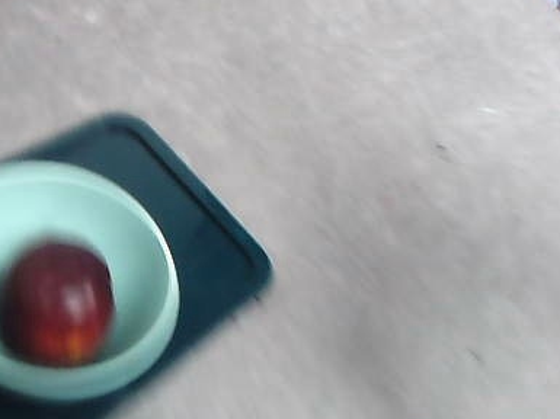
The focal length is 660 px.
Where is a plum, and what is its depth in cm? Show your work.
Position in the image: (56, 301)
Edge pixels: (2, 300), (113, 309)
Apparent span = sqrt((113 - 2)^2 + (309 - 300)^2) = 111 px
Real span: about 5.4 cm
Depth = focal length * real span / apparent span = 660 * 5.4 / 111 = 32.1 cm
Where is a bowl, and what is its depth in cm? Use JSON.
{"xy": [149, 256], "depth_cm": 36.7}
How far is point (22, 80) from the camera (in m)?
0.452
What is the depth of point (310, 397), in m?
0.409
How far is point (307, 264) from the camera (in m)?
0.460
